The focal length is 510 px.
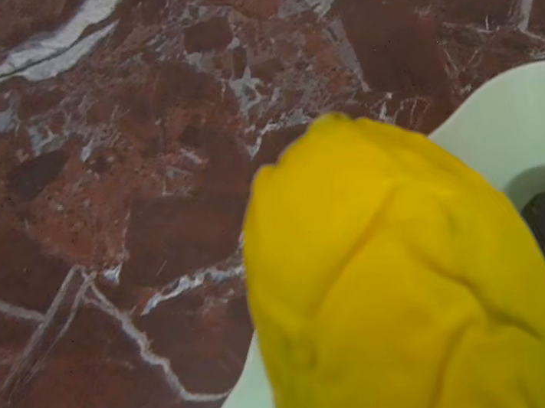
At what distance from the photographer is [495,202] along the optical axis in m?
0.070

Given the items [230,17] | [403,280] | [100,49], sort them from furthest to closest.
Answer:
[100,49], [230,17], [403,280]

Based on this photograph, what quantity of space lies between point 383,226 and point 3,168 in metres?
0.232

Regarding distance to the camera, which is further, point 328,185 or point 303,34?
point 303,34

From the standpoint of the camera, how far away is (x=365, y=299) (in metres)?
0.067

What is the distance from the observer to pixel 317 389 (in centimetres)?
7.0

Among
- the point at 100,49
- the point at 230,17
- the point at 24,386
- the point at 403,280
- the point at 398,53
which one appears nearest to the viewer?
the point at 403,280

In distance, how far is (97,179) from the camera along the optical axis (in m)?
0.251

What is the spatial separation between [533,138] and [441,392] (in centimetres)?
9.9

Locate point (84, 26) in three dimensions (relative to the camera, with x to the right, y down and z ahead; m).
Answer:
(-0.074, -0.072, 0.249)

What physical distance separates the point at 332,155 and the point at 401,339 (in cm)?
2.6

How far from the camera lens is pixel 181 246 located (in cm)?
23.9

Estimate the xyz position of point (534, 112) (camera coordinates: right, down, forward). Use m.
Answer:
(0.072, -0.024, 0.131)

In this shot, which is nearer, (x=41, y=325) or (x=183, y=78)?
(x=183, y=78)

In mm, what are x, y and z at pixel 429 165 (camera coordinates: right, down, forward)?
(22, -5, 72)

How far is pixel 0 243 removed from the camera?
269mm

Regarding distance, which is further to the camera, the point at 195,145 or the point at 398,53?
the point at 195,145

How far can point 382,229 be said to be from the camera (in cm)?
6.8

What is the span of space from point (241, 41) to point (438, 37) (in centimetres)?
8.2

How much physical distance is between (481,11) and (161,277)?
16.5 centimetres

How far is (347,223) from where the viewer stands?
0.070m

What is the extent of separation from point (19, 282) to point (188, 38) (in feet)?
0.385

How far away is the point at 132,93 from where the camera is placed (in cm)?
24.3
